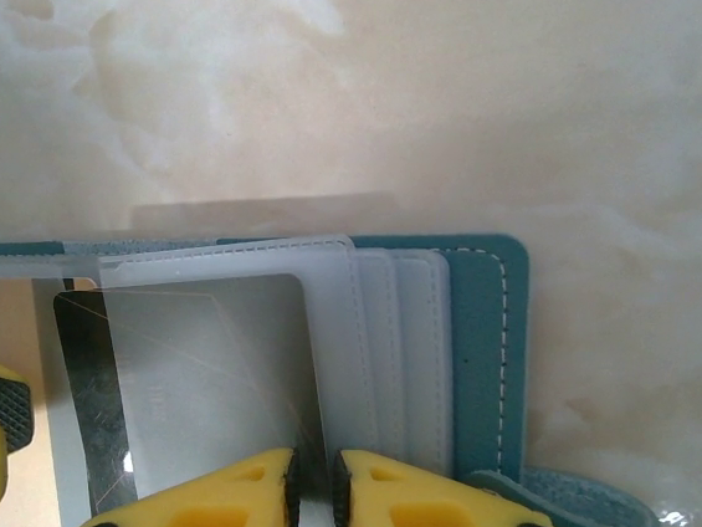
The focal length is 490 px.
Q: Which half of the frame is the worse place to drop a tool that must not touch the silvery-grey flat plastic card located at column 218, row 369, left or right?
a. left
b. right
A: a.
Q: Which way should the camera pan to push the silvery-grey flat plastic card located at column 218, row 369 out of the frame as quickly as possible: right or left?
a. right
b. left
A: a.
